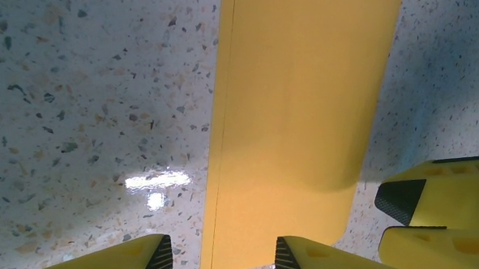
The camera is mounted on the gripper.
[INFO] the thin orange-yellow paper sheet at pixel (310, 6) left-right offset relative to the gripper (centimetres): right by 3
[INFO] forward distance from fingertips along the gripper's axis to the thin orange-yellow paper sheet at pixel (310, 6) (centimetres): 7
